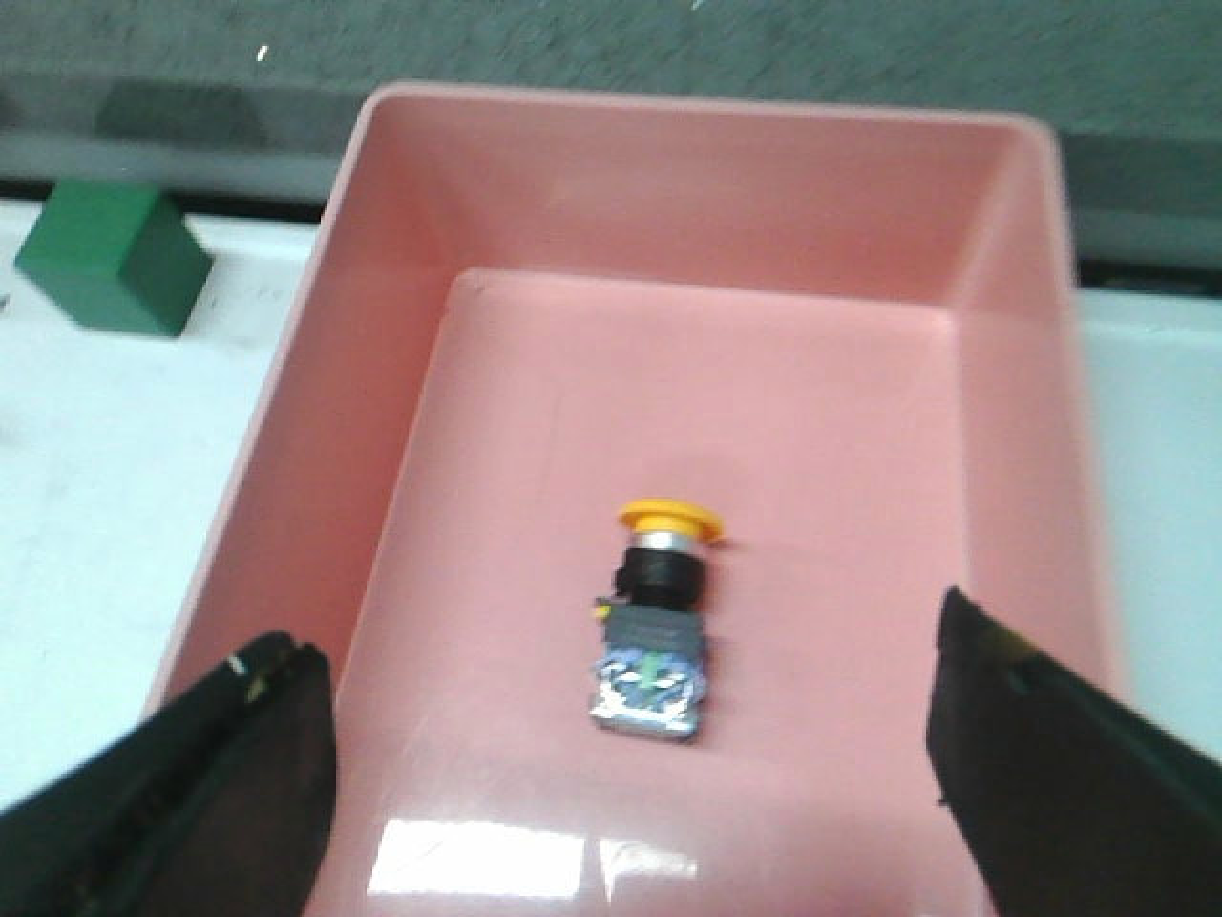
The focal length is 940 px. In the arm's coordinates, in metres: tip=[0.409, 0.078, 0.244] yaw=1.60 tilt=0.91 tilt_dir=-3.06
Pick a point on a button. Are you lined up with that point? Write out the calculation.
Button: pixel (655, 621)
Going straight down, the gripper lands at: (678, 892)
Gap right in the image ≈ -0.002 m
Gap up in the image ≈ 0.076 m
Image right, in the arm's axes = (cos(yaw), sin(yaw)) = (cos(1.60), sin(1.60)) = (-0.029, 1.000)
Image up, in the arm's axes = (-sin(yaw), cos(yaw)) = (-1.000, -0.029)
Move = gap right × image right + gap up × image up = -0.002 × (-0.029, 1.000) + 0.076 × (-1.000, -0.029) = (-0.076, -0.004) m
Target = tip + move = (0.409, 0.078) + (-0.076, -0.004) = (0.333, 0.074) m
Length of the move = √((-0.076)² + (-0.004)²) = 0.076 m
Lined up (within 0.02 m)? 0.076 ≥ 0.02, so no
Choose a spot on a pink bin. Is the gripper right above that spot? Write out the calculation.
Pink bin: pixel (516, 230)
Going straight down, the gripper lands at: (678, 892)
Gap right in the image ≈ -0.053 m
Gap up in the image ≈ 0.246 m
Image right, in the arm's axes = (cos(yaw), sin(yaw)) = (cos(1.60), sin(1.60)) = (-0.029, 1.000)
Image up, in the arm's axes = (-sin(yaw), cos(yaw)) = (-1.000, -0.029)
Move = gap right × image right + gap up × image up = -0.053 × (-0.029, 1.000) + 0.246 × (-1.000, -0.029) = (-0.244, -0.060) m
Target = tip + move = (0.409, 0.078) + (-0.244, -0.060) = (0.165, 0.018) m
Length of the move = √((-0.244)² + (-0.060)²) = 0.251 m
Lined up (within 0.02 m)? 0.251 ≥ 0.02, so no
